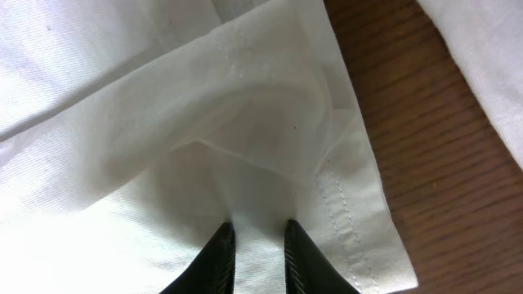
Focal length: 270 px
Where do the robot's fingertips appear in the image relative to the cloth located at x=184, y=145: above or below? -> below
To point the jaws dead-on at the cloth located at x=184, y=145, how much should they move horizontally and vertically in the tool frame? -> 2.4 cm left; 3.5 cm up
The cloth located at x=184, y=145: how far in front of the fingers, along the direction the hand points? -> 0.6 cm
